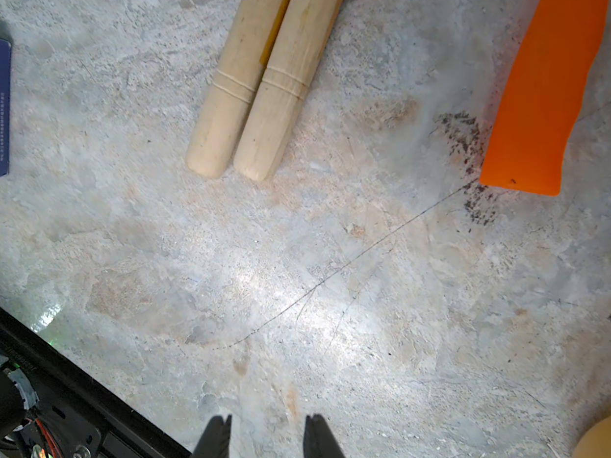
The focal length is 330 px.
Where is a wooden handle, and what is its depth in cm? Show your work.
Pixel: (246, 53)
Edges: (221, 52), (263, 68)
Apparent span = √((263 - 221)² + (68 - 52)²) = 45 px
Physical span ≈ 2.2 cm
Distance = focal length × physical span / apparent span = 330 × 2.2 / 45 = 16.1 cm
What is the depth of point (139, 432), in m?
0.284
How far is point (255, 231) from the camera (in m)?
0.208
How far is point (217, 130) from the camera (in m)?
0.175
